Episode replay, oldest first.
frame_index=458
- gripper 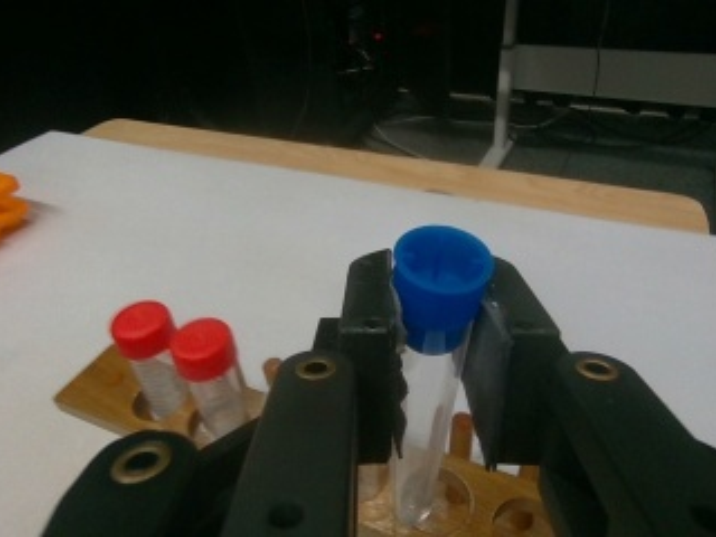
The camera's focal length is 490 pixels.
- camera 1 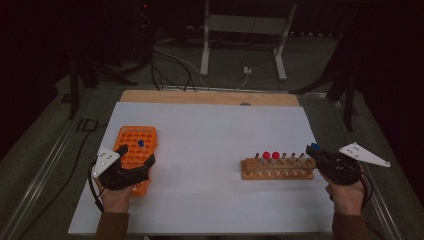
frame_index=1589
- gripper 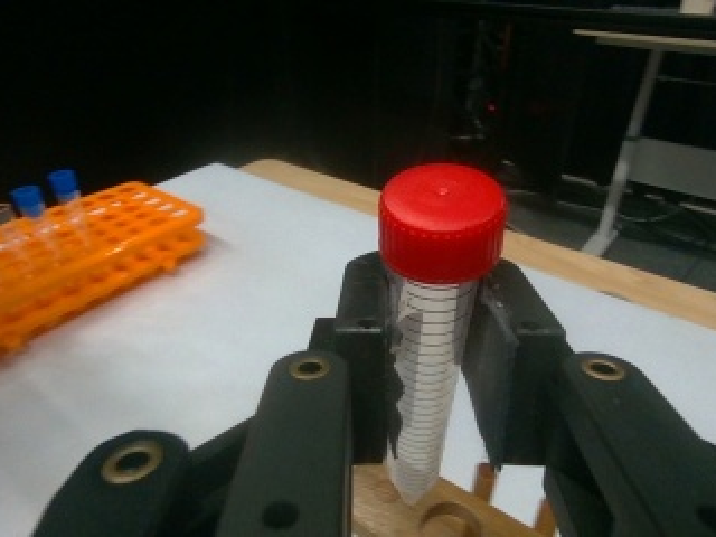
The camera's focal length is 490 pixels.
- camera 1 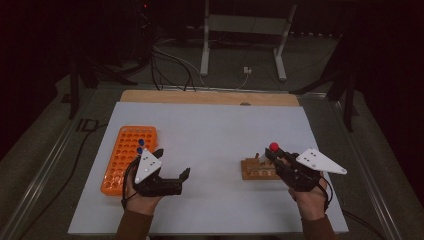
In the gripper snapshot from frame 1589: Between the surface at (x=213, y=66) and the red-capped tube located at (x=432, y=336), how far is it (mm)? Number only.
1490

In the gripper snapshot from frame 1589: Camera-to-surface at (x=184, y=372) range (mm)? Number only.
362

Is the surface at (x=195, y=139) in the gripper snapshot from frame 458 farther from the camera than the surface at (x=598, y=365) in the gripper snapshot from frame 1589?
yes

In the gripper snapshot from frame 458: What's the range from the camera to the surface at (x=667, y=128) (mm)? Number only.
1837

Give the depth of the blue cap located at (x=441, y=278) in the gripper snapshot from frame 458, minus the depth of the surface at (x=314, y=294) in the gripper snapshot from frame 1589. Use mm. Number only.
-357

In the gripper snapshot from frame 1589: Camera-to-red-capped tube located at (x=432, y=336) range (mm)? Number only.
89

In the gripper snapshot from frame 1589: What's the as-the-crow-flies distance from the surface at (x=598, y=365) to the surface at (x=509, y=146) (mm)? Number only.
2242

